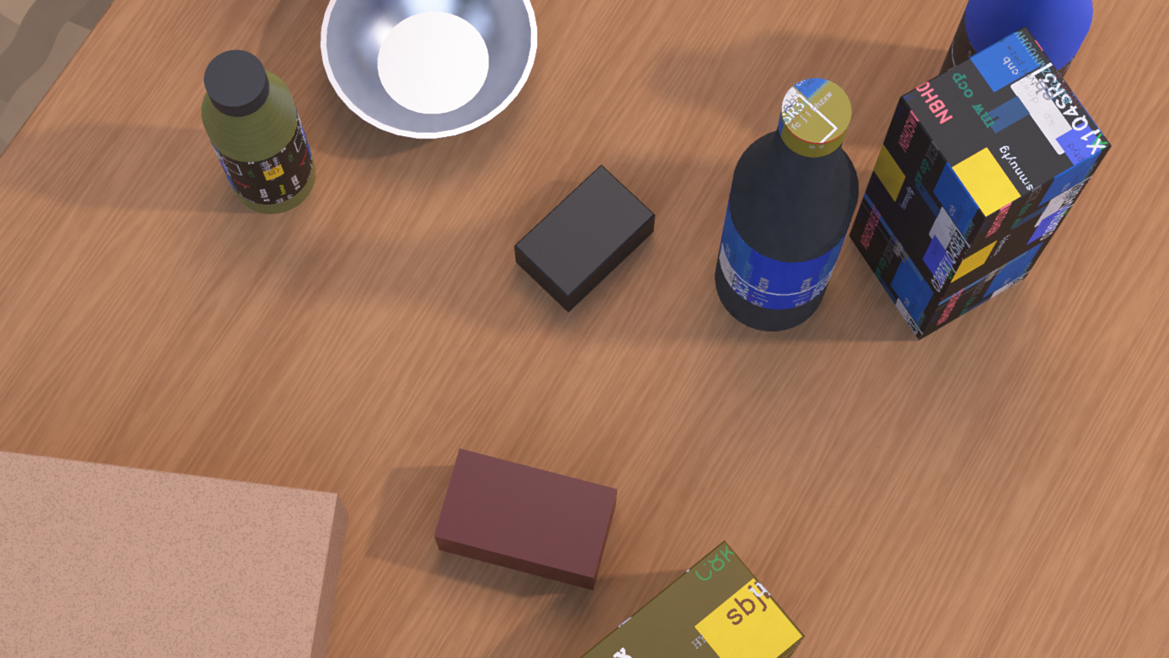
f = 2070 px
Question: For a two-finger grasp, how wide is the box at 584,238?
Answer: The real width of the box at 584,238 is roughly 4.4 centimetres.

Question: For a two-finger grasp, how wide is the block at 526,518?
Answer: The real width of the block at 526,518 is roughly 5.2 centimetres.

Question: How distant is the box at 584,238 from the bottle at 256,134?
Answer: As the crow flies, the bottle at 256,134 to the box at 584,238 is 18.0 centimetres.

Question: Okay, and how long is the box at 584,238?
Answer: Based on the photo, the length of the box at 584,238 is estimated at 6.9 centimetres.

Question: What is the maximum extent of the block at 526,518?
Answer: The physical length of the block at 526,518 comes to roughly 8.4 centimetres.

